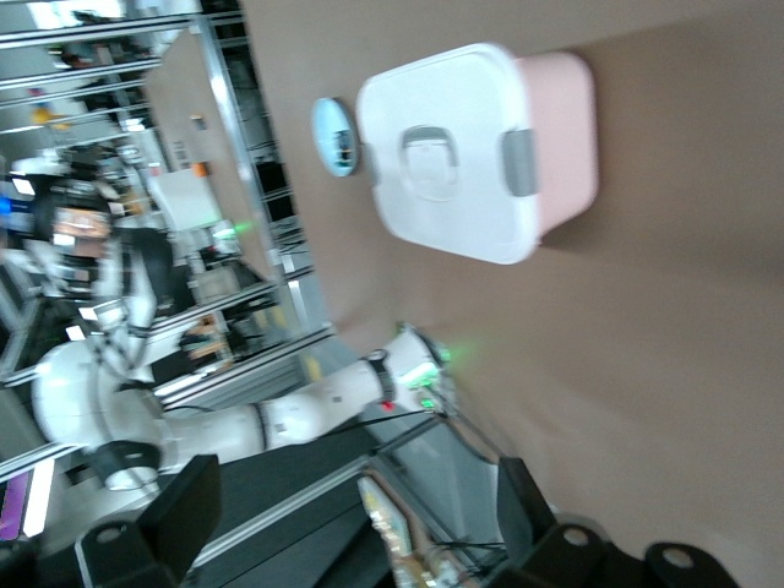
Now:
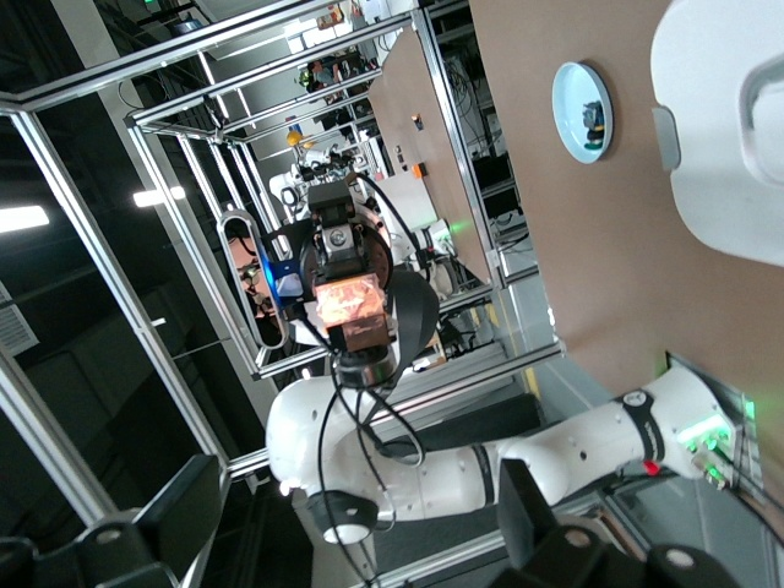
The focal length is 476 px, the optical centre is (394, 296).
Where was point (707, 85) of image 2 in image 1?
[386, 135]
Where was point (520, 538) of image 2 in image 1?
on the gripper
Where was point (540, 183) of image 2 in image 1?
[309, 189]
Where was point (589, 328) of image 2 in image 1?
[351, 311]
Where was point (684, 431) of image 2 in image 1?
[406, 375]
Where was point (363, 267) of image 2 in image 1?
moved
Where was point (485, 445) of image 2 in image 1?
[262, 402]
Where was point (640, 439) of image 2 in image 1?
[378, 384]
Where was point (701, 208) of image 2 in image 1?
[391, 211]
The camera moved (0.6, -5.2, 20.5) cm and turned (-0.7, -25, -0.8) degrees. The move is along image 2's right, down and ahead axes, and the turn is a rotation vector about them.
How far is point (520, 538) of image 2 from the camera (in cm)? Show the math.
In image 1: it moves with the camera, so can't triangulate
Depth by eye ~ 12.3 cm
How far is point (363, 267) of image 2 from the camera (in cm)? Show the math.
In image 1: it moved, so can't triangulate
Depth by eye ~ 26.2 cm
